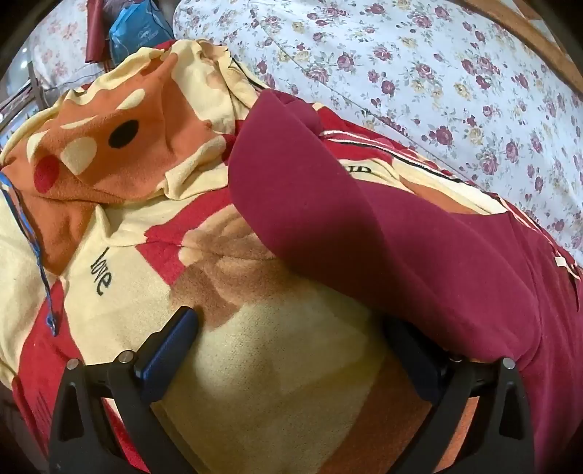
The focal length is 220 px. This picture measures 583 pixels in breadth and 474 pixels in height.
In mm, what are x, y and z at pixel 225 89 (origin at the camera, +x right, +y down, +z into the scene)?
(-88, -204, 235)

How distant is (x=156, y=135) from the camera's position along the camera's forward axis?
174mm

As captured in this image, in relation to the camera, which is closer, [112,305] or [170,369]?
[170,369]

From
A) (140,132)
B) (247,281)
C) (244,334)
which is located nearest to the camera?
(244,334)

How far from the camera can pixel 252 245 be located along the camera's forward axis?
13.1 centimetres

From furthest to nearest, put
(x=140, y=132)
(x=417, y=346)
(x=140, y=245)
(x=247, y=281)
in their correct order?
(x=140, y=132), (x=140, y=245), (x=247, y=281), (x=417, y=346)

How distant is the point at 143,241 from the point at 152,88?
15.6cm

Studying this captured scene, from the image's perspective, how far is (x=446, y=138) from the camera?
21.5 cm

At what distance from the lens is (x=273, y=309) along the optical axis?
0.315ft

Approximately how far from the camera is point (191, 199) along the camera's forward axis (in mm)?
175

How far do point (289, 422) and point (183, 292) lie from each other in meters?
0.087

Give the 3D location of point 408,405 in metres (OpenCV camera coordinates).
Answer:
(0.053, 0.073, 0.071)

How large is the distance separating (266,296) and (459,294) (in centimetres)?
9.2

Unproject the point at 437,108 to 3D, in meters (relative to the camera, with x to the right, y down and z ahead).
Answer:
(0.189, -0.176, 0.205)

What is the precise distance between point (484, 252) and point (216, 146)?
23.7 centimetres

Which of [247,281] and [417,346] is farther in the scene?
[247,281]

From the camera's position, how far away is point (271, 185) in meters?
0.099

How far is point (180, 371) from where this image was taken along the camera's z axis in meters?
0.078

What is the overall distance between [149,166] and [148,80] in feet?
0.335

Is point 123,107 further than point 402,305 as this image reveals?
Yes

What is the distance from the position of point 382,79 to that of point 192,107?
0.246 meters

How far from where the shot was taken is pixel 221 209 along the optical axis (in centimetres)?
16.4

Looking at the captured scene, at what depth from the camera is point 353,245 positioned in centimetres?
7.4
